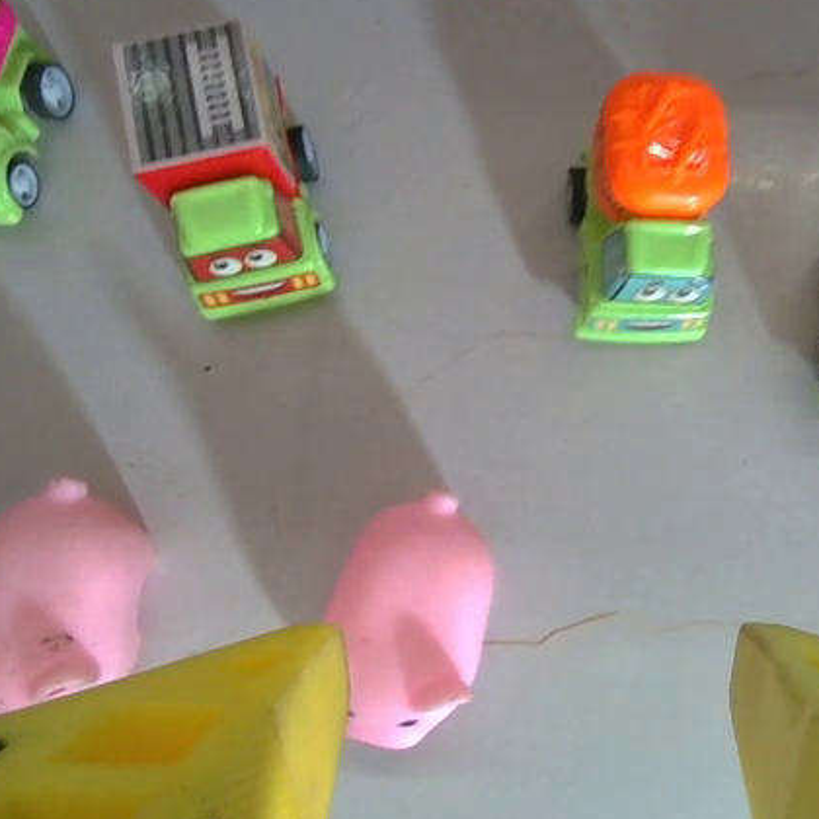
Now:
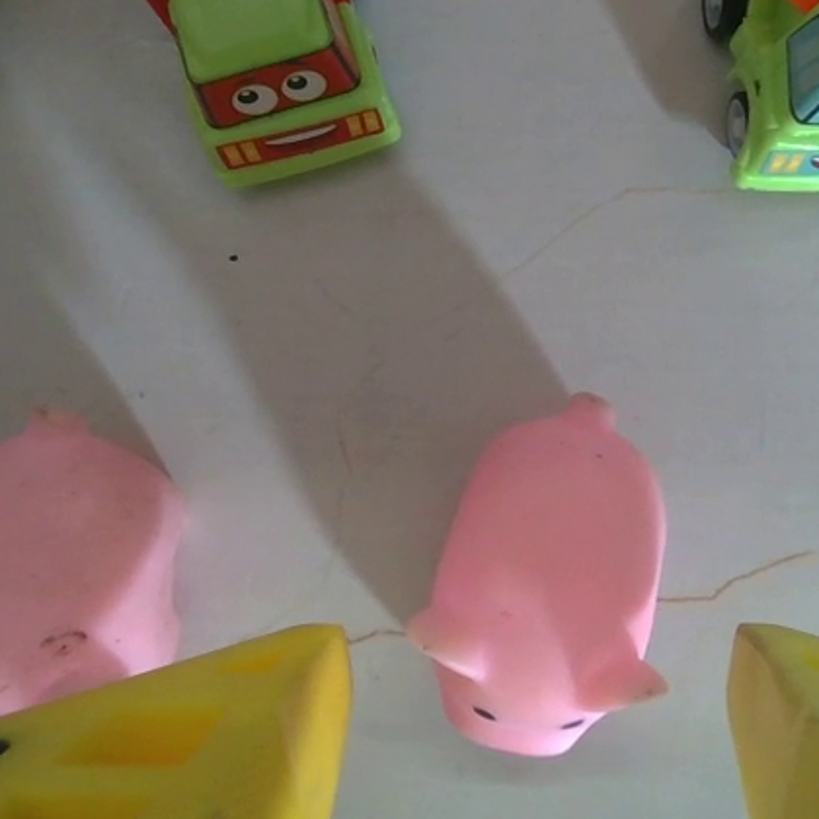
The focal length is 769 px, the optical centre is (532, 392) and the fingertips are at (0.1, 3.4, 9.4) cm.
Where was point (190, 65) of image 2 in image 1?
[182, 246]
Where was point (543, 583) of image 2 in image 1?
[393, 619]
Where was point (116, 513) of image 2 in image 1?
[103, 553]
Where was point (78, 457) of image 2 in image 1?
[80, 511]
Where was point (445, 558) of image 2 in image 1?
[331, 599]
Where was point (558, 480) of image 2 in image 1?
[412, 548]
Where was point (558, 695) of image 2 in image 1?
[397, 700]
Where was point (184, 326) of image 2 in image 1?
[167, 418]
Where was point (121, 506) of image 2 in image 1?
[108, 548]
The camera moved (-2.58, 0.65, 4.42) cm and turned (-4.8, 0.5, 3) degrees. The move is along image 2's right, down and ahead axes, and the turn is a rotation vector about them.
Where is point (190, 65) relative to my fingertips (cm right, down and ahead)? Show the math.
Match in image 1: (182, 246)
Lens distortion: small
With the camera's turn undone = (182, 246) rotated by (4.8, -0.5, -3) degrees = (158, 197)
Shift in y = 197 - 65 = 132 px
Pixels from centre = 197 - 392 = -195 px
Depth = (focal length × move down - pixels from centre × move ahead) / shift = (769 × 0.65 - (-195) × 4.42) / 132 = (499.85 - (-861.9)) / 132 = 1361.75 / 132 = 10.3 cm
Right of the camera = (x - centre x) × depth / focal length = (190 - 532) × 10.3 / 769 = -4.6 cm
Down from the camera = (y - centre y) × depth / focal length = (65 - 392) × 10.3 / 769 = -4.4 cm
Offset = (right, down, depth) - fingertips = (-4.6, -4.4, 10.3) - (0.1, 3.4, 9.4) = (-4.7, -7.8, 0.9) cm
Would closing now pinch that exact spot? no
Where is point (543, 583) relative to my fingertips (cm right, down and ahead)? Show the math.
Match in image 1: (393, 619)
Lens distortion: small
With the camera's turn undone = (393, 619) rotated by (4.8, -0.5, -3) degrees = (399, 558)
Shift in x = 399 - 543 = -144 px
Pixels from centre = 399 - 532 = -133 px
Depth = (focal length × move right - pixels from centre × move ahead) / shift = (769 × (-2.58) - (-133) × 4.42) / (-144) = (-1984.02 - (-587.86)) / (-144) = -1396.16 / (-144) = 9.7 cm
Right of the camera = (x - centre x) × depth / focal length = (543 - 532) × 9.7 / 769 = 0.1 cm
Down from the camera = (y - centre y) × depth / focal length = (583 - 392) × 9.7 / 769 = 2.4 cm
Offset = (right, down, depth) - fingertips = (0.1, 2.4, 9.7) - (0.1, 3.4, 9.4) = (0.0, -1.0, 0.3) cm
Would closing now pinch that exact spot? maybe
